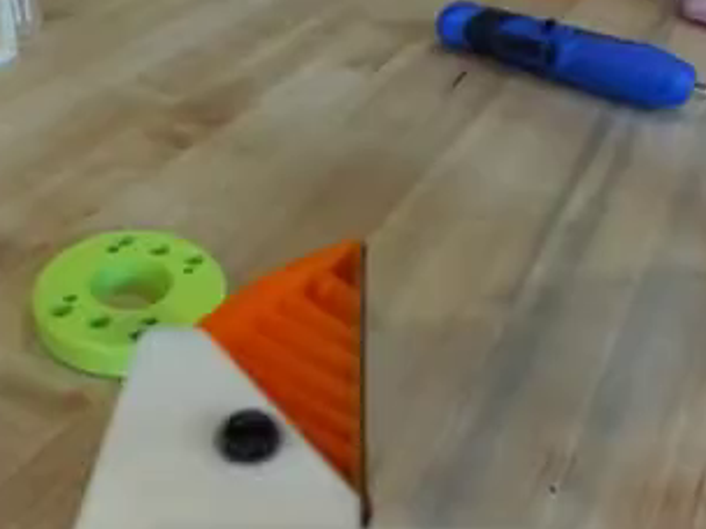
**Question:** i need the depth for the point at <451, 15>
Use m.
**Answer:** about 0.692 meters

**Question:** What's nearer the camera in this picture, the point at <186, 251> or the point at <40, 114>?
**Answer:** the point at <186, 251>

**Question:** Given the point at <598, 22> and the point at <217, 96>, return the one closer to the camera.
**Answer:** the point at <217, 96>

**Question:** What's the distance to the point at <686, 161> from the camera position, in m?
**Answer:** about 0.590 meters

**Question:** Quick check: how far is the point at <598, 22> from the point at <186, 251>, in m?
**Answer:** about 0.531 meters

